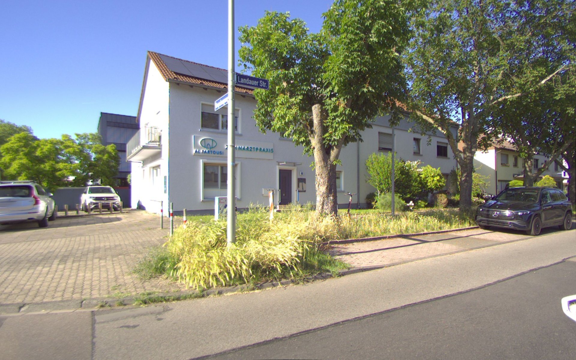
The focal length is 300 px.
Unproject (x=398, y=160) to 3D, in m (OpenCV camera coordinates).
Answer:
(8.59, -1.69, 23.49)

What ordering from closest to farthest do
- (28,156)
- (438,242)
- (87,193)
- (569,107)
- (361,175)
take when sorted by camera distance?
(438,242)
(569,107)
(87,193)
(361,175)
(28,156)

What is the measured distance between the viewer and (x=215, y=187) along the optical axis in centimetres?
1517

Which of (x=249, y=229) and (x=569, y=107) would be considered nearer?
(x=249, y=229)

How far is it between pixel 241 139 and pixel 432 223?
986 cm

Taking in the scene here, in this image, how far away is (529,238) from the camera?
8.83 metres

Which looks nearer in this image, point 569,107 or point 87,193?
point 569,107

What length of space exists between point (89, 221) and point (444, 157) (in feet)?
91.3

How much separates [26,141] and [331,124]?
27930 mm

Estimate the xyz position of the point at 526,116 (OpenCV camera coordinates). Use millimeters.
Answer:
(16829, -4510, 21017)

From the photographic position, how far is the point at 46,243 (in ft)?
25.6

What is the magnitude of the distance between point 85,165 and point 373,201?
76.0 feet

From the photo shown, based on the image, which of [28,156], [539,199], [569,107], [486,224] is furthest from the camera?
[28,156]

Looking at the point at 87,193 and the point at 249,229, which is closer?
the point at 249,229

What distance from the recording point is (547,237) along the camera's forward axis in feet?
29.7

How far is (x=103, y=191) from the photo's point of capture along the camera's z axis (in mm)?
17732

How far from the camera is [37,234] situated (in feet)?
30.4

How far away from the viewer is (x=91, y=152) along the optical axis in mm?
26755

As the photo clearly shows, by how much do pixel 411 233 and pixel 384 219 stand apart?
0.96 meters

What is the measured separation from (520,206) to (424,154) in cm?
1629

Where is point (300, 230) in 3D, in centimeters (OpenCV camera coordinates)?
(24, 108, 682)

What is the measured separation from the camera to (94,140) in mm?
26553

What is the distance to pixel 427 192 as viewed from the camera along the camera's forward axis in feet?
85.3
